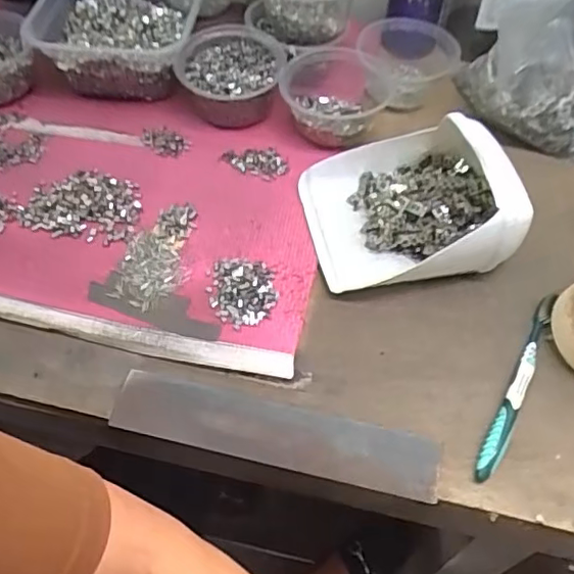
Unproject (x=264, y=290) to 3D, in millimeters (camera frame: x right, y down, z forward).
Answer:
(-20, 3, 511)

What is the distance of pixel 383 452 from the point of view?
0.443m

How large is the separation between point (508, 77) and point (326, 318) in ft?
1.055

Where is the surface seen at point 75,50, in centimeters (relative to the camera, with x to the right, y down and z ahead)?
(-22.0, -24.6, 62.2)

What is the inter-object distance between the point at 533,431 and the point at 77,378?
0.359 metres

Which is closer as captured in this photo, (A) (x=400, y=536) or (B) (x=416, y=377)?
(B) (x=416, y=377)

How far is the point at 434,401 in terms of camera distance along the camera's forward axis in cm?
47.5

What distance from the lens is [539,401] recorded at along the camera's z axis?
46.9 centimetres

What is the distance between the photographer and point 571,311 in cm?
49.2

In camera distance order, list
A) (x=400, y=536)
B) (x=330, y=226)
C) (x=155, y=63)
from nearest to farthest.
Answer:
(x=330, y=226) → (x=155, y=63) → (x=400, y=536)

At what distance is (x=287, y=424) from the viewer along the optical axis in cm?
45.4

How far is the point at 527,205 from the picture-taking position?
48.8cm

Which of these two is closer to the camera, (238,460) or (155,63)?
(238,460)

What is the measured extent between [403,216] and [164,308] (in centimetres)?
22.7

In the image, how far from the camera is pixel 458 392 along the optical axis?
48.0 cm

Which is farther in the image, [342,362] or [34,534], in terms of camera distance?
[342,362]

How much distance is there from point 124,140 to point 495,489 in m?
0.483

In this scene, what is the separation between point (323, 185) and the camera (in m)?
0.569

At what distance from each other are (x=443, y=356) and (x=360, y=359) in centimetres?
7.0

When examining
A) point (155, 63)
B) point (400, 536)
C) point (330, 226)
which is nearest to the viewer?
point (330, 226)

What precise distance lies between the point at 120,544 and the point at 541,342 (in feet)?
1.204

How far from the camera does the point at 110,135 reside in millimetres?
627

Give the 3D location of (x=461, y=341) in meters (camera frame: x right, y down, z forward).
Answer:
(0.147, 0.046, 0.503)
